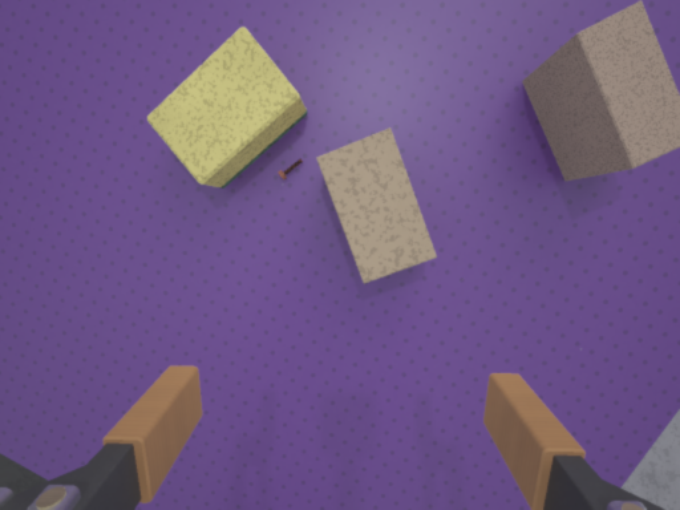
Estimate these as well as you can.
The box at <376, 206> has a depth from the camera of 22 centimetres.
From the bolt at <290, 169> to the sponge at <229, 112> it is 6 centimetres.
From the box at <376, 206> to the spot at <436, 173> it is 7 centimetres.
The picture puts the sponge at <229, 112> at a depth of 22 centimetres.
